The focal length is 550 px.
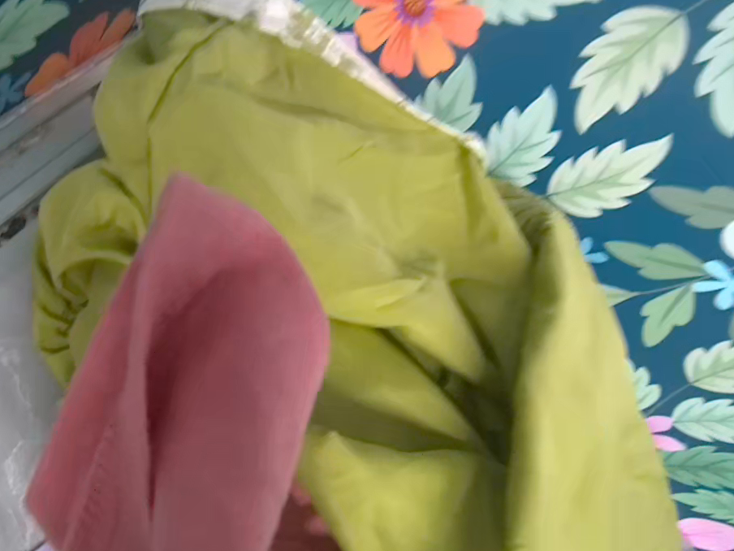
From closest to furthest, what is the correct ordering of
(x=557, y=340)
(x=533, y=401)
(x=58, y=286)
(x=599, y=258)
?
1. (x=58, y=286)
2. (x=533, y=401)
3. (x=557, y=340)
4. (x=599, y=258)

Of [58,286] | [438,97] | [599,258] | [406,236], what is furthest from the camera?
[599,258]

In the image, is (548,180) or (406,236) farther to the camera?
(548,180)

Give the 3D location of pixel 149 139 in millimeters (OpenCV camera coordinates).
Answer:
(-97, -57, 231)

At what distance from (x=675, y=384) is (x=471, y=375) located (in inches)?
10.54

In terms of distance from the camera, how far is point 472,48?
0.393 m

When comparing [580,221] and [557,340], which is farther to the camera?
[580,221]

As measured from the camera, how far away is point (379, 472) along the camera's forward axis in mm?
209

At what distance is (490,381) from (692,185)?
0.632 feet

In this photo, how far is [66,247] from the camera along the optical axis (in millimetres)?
212

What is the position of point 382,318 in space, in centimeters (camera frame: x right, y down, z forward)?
(0.4, 2.0, 26.4)

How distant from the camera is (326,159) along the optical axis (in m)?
0.282

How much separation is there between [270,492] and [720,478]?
0.550 m

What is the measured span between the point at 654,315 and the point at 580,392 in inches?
8.28

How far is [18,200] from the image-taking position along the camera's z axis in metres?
0.258

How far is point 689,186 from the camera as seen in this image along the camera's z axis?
39.7 centimetres

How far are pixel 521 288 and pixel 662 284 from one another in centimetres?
16.4

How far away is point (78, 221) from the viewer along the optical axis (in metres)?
0.214

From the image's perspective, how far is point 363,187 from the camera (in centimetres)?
29.8

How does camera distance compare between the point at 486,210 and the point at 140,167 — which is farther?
the point at 486,210

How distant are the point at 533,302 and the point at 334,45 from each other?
0.543 feet

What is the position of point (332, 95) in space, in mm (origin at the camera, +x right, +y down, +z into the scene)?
(-22, -88, 299)

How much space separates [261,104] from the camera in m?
0.259
